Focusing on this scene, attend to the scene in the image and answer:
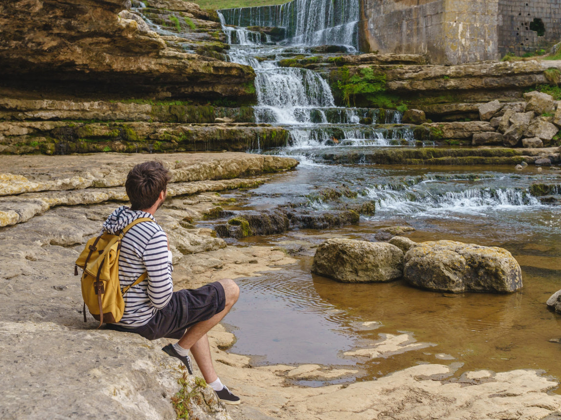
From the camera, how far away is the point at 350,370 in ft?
10.6

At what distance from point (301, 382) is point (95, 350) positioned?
134 cm

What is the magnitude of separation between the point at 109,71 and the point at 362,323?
8.77m

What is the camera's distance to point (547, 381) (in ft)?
10.0

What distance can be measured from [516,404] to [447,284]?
2.12m

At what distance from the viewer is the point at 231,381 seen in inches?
117

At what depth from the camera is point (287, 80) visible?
16387 mm

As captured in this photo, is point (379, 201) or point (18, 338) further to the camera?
point (379, 201)

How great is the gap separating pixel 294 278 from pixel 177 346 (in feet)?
8.80

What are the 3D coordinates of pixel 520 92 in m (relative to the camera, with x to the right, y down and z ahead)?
(7.47, -3.68, 17.93)

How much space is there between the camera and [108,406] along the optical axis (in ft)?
5.47

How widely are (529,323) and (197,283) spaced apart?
259cm

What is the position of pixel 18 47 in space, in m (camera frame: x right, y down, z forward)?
(-4.14, -2.57, 8.59)

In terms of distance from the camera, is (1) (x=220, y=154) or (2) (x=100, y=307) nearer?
(2) (x=100, y=307)

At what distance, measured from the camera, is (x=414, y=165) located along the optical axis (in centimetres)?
1284

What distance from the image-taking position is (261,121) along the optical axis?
49.3 feet

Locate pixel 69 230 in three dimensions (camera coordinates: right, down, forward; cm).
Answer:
(-189, 19, 490)

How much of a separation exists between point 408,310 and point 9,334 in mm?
3040

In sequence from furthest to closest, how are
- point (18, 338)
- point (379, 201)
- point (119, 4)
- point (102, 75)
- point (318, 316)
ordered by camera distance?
point (102, 75)
point (379, 201)
point (119, 4)
point (318, 316)
point (18, 338)

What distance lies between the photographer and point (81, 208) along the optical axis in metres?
5.91

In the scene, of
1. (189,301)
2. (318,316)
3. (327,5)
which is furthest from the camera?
(327,5)

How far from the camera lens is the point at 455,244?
5178mm

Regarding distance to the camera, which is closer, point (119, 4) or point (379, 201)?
point (119, 4)
